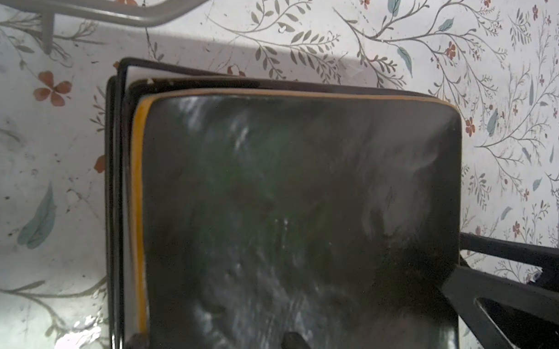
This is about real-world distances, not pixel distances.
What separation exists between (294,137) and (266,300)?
6.3 cm

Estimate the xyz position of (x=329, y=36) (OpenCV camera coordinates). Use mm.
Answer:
(32, -89, 224)

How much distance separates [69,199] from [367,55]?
0.22 m

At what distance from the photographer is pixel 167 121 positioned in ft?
0.31

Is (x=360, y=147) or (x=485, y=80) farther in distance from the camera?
(x=485, y=80)

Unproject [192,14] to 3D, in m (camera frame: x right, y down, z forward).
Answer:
(-0.047, -0.080, 0.158)

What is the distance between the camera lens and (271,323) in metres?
0.13

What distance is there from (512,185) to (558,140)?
6.11 inches

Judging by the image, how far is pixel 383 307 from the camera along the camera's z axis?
17.4cm

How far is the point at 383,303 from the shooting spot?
0.17 metres

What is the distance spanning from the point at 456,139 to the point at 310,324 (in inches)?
5.61

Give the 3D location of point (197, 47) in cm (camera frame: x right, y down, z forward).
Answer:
(-4.5, -6.4, 16.0)

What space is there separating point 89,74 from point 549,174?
1.911 feet

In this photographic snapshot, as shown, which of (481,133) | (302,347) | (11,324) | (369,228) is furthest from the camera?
(481,133)

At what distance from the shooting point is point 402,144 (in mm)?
178

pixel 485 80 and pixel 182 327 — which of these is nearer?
pixel 182 327

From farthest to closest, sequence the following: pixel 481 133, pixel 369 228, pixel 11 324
1. pixel 481 133
2. pixel 369 228
3. pixel 11 324

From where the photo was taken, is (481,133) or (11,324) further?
(481,133)

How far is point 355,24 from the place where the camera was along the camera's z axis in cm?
24.0

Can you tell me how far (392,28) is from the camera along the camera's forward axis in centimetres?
26.9

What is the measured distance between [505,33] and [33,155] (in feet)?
1.55

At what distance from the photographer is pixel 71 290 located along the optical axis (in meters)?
0.12

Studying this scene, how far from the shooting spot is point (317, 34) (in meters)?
0.22
